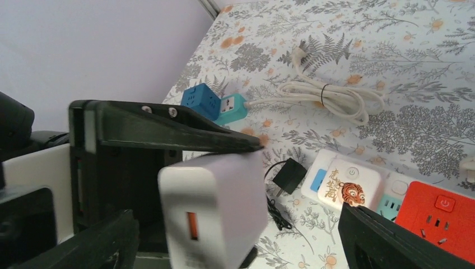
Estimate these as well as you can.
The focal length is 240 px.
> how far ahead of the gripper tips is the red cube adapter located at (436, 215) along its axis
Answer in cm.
10.0 cm along the approach axis.
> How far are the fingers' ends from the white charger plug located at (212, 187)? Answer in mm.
Approximately 20 mm.
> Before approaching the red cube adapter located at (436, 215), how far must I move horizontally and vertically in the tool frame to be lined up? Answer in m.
It's 0.177 m right and 0.087 m down.
